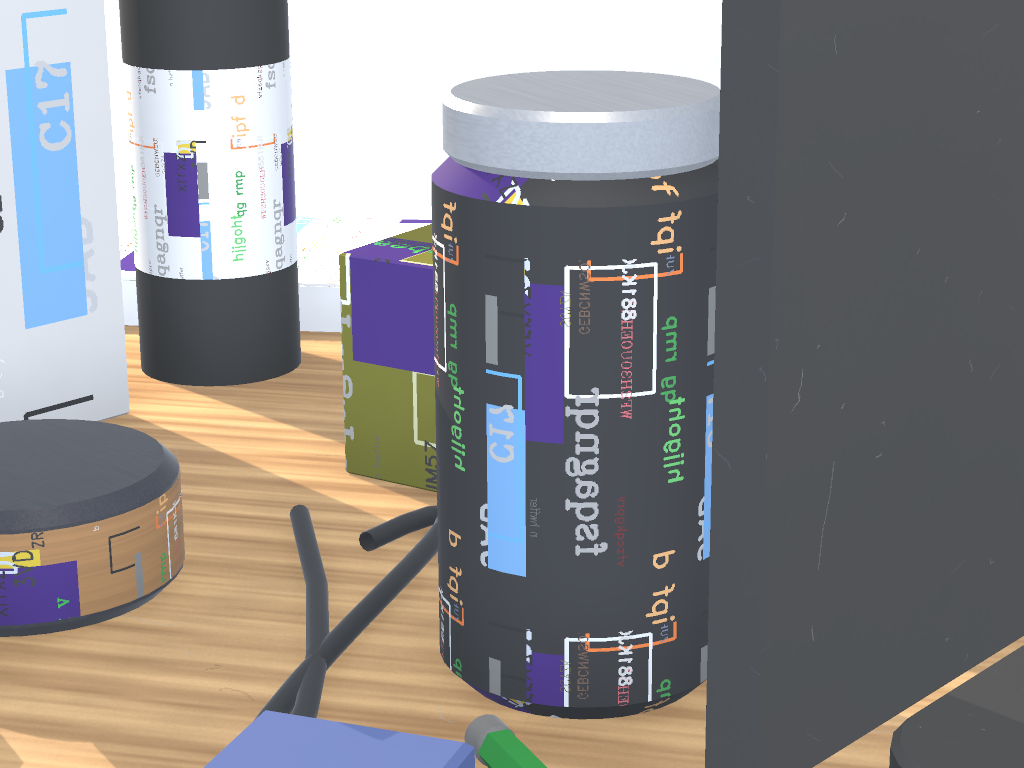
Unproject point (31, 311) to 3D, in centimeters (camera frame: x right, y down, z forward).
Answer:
(-15.9, -2.4, 68.4)

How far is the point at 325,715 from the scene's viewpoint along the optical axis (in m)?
0.495

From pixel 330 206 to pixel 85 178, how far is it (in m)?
2.459

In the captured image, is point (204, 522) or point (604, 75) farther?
point (204, 522)

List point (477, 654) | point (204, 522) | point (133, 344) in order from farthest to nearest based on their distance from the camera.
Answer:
point (133, 344)
point (204, 522)
point (477, 654)

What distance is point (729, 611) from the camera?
25.4 centimetres

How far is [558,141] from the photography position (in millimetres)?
449

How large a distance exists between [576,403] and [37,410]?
289 mm

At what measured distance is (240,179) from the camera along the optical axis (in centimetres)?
73.5

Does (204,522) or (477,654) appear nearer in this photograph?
(477,654)

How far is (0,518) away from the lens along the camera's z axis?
529 mm

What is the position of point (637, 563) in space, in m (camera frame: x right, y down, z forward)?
(0.029, 0.041, 0.476)

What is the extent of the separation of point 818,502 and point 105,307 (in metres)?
0.486

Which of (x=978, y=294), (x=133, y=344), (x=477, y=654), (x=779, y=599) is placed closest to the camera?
(x=779, y=599)

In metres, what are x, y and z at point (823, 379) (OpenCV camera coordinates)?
(0.038, -0.001, 0.251)

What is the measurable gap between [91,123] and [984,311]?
46.4 cm

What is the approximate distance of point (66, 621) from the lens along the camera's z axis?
0.539 m

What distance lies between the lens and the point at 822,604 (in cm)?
26.1

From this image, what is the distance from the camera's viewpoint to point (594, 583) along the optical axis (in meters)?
0.476

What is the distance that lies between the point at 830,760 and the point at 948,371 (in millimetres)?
217

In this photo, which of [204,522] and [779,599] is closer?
[779,599]

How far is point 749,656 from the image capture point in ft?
0.831

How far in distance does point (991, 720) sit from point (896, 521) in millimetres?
214
